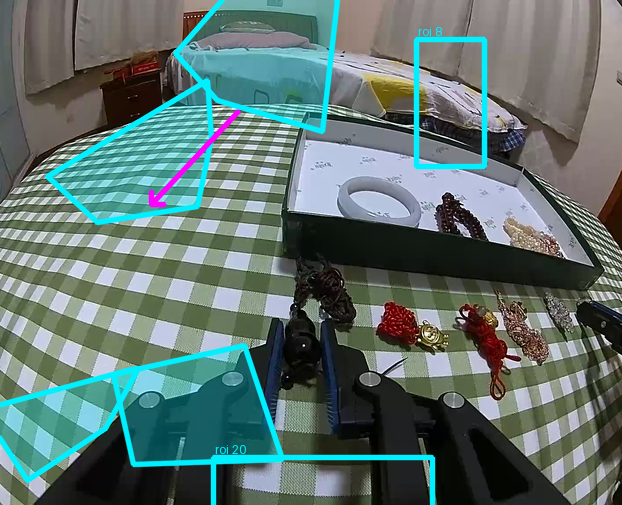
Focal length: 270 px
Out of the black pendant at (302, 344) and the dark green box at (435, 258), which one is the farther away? the dark green box
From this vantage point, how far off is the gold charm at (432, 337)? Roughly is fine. approximately 5 inches
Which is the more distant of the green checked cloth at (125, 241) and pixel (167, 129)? pixel (167, 129)
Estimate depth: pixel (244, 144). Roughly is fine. approximately 11 inches
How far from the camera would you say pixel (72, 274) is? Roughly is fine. approximately 5 inches
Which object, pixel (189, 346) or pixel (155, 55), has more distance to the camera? pixel (155, 55)
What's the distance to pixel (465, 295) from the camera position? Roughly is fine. approximately 6 inches
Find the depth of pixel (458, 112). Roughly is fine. approximately 28 inches
